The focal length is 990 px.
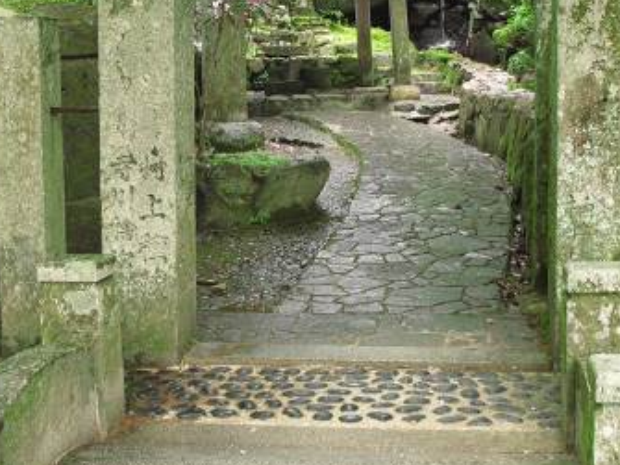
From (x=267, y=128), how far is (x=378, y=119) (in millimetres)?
2495

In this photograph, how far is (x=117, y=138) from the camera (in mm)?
5454

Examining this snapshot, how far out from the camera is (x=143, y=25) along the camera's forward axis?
533 cm

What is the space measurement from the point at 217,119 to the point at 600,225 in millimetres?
7853

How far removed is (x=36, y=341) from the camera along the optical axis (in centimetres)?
531

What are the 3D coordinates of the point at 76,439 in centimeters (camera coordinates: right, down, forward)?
(-107, 95, 457)

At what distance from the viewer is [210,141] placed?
10698 mm

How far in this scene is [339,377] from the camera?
547cm

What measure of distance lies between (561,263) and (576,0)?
1296 mm

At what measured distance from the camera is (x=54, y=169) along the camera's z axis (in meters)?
5.31

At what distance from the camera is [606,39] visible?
192 inches

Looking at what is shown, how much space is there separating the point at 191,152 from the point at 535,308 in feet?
8.15

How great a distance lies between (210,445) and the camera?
4674 mm

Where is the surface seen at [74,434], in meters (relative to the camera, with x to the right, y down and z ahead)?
(-1.07, 0.92, 4.55)

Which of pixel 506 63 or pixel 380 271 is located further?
pixel 506 63

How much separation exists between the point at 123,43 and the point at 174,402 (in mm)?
1943

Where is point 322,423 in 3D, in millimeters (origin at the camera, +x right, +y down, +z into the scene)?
(61, 905, 4753)

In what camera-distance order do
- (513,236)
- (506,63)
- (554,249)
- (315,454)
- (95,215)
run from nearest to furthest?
(315,454) < (554,249) < (95,215) < (513,236) < (506,63)

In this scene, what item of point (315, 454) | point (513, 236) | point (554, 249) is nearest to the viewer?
point (315, 454)

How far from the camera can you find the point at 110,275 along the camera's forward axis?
4841mm

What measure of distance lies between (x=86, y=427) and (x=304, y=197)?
18.5 ft

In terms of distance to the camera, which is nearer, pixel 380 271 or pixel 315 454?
pixel 315 454
